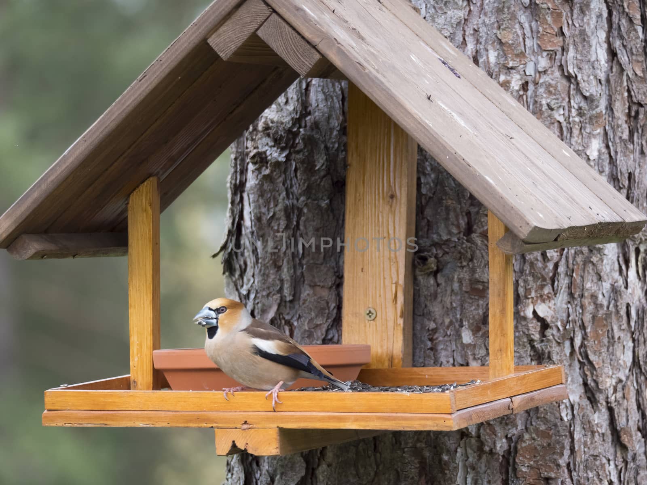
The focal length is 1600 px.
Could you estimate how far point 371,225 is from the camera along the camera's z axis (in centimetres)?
575

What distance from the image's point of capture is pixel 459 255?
19.3 feet

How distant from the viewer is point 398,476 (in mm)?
5844

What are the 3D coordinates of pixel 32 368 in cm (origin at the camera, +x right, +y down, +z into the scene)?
(-277, 120, 1525)

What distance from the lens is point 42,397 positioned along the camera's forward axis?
1462 cm

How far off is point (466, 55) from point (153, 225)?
1500 mm

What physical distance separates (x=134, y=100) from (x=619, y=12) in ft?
8.41

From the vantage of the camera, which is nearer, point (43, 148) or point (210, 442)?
point (43, 148)

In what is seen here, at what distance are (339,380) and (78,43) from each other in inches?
413

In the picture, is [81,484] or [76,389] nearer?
[76,389]

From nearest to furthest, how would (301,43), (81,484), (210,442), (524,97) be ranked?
(301,43)
(524,97)
(81,484)
(210,442)

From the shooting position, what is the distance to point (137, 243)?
17.0 feet

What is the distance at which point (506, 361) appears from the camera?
473 cm

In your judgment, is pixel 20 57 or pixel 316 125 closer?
pixel 316 125

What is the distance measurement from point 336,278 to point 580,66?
123 centimetres

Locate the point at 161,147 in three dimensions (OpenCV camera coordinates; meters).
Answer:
(-0.52, -0.30, 5.14)

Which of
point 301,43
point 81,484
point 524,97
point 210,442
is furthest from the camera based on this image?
point 210,442

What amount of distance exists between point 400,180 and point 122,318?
11275 millimetres

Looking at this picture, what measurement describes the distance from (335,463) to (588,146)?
5.05 feet

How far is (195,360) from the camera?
190 inches

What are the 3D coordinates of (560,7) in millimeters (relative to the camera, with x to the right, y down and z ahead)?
(905, -899, 6121)

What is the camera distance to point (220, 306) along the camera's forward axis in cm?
474

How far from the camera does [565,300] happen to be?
19.3ft
